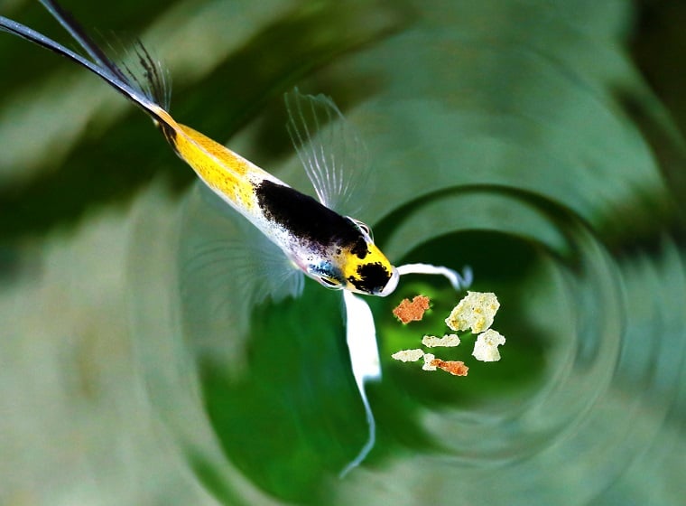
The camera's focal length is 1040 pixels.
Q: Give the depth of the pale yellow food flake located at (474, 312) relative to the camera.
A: 20.5 centimeters
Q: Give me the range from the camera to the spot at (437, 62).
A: 20.9 centimeters
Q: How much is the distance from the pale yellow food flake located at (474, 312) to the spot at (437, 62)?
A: 5.0 centimeters
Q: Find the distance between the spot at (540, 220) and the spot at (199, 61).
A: 7.5 centimeters
